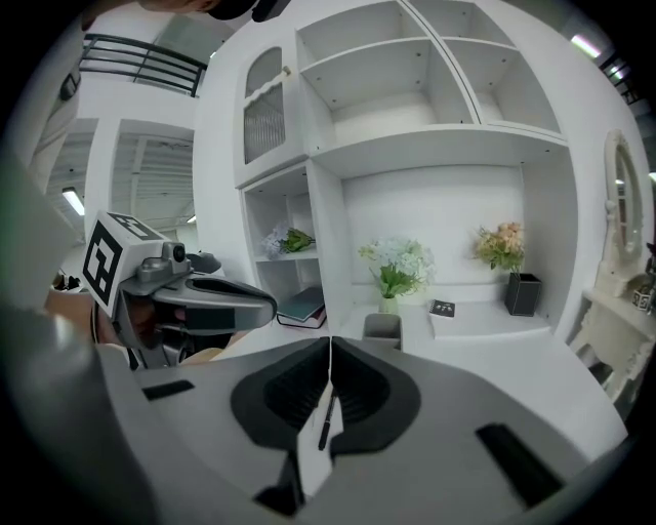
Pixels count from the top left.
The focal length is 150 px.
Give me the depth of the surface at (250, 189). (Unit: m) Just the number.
0.449
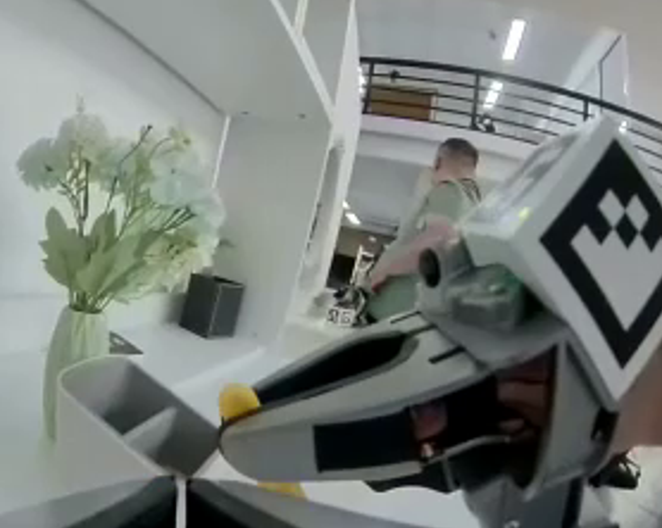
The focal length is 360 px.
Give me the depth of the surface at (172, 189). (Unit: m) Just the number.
0.233
